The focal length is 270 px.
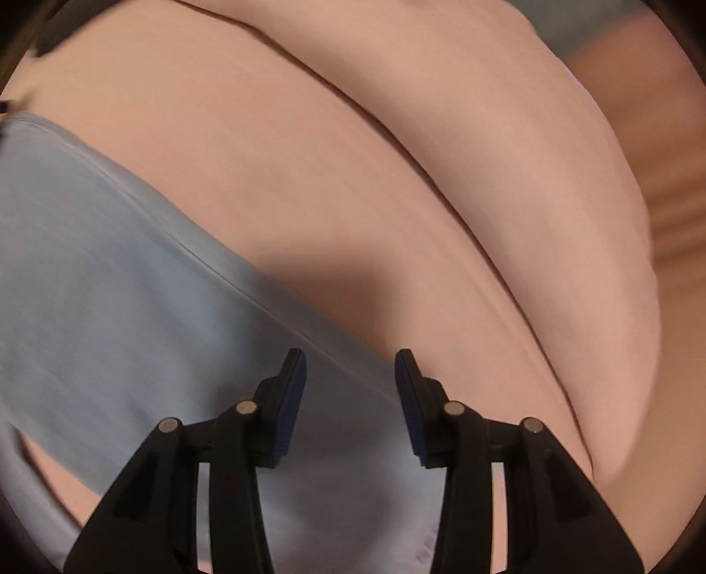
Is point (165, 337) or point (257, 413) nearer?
point (257, 413)

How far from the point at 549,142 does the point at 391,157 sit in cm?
13.8

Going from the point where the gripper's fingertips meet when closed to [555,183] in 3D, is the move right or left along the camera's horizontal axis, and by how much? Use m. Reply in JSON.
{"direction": "right", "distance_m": 0.156}

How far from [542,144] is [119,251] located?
0.308 m

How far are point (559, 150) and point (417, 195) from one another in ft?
0.442

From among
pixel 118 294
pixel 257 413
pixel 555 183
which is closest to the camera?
pixel 257 413

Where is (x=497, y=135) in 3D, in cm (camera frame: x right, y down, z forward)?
(10.8, -11.2, 15.3)

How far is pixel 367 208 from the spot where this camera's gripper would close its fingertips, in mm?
115

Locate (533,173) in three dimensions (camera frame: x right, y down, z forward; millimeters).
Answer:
(137, -87, 155)

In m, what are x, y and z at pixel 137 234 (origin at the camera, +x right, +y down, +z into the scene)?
(-0.136, -0.035, 0.132)

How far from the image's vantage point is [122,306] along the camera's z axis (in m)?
0.121

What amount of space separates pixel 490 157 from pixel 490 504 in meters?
0.203

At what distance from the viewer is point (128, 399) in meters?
0.112

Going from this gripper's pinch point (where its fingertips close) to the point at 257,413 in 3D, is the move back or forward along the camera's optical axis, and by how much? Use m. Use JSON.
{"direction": "back", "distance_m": 0.049}

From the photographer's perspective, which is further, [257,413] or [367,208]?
[367,208]

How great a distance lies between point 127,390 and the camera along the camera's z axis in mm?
113

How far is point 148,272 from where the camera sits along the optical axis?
0.132 metres

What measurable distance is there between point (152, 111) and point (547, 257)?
0.347 m

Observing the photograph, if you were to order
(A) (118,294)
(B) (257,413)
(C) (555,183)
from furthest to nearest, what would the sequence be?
(C) (555,183) → (A) (118,294) → (B) (257,413)

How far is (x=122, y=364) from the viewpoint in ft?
0.376

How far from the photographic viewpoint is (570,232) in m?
0.158

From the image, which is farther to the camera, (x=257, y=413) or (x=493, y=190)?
(x=493, y=190)

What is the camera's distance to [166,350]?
0.129m

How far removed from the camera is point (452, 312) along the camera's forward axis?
0.206 m

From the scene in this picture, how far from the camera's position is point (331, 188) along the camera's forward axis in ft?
0.606

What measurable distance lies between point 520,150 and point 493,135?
0.023 m

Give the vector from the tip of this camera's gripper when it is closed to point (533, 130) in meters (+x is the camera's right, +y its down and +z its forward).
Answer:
(0.140, -0.159, 0.017)
